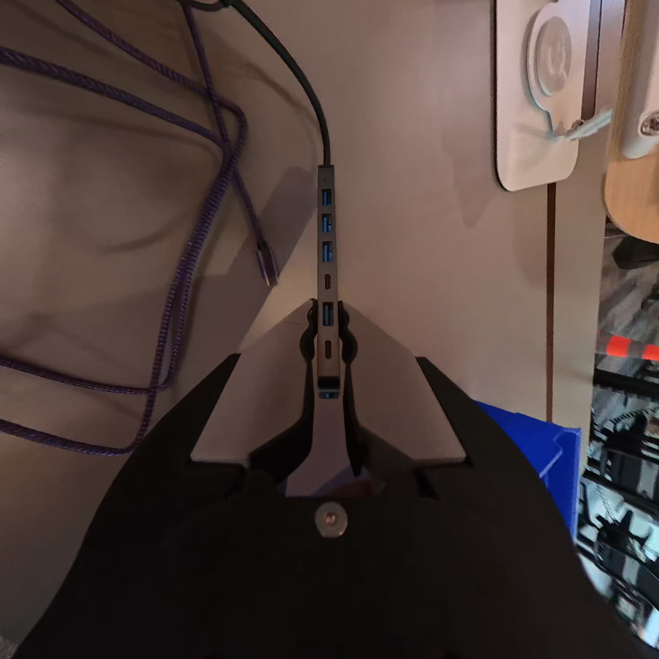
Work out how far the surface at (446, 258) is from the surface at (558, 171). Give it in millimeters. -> 209 mm
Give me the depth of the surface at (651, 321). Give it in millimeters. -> 3392 mm
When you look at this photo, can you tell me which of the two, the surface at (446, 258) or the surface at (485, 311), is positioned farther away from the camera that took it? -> The surface at (485, 311)
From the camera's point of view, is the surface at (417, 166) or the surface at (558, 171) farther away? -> The surface at (558, 171)
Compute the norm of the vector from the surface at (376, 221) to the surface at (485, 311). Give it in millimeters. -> 186 mm
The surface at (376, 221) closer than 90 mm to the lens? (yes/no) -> No
